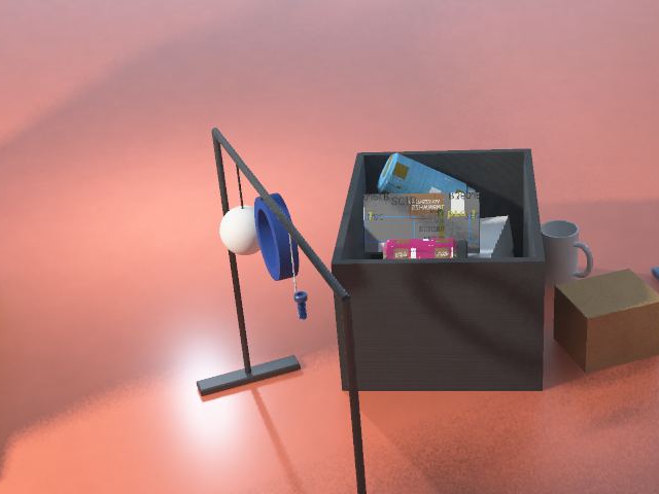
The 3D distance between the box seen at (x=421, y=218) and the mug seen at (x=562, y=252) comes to 1.0 feet.
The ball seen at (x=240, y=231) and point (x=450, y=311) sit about 1.1 feet from each other.
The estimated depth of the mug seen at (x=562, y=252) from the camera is 5.9 feet.
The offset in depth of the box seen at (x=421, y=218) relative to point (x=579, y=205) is -1.5 feet.
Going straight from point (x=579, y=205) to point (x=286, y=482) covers 3.1 feet.
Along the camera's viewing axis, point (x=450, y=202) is 5.3 feet out.
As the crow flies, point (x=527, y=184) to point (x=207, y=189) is 2.8 feet.
